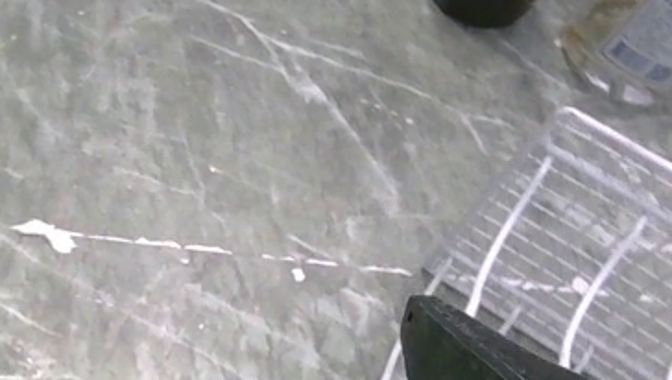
**Answer this for the image: the spot at (242, 189) closer to the camera than the spot at (652, 74)? (yes/no)**
Yes.

**How much distance separates the camera from the spot at (78, 21) in cm? Round it.**
The depth is 47cm.

**So how far is the spot at (652, 74) from the spot at (340, 93) in cm? Round it.**
Somewhere around 19cm.

**I need to know: is the spot at (340, 93) nearer the camera than the spot at (593, 137) is? (yes/no)**
No.

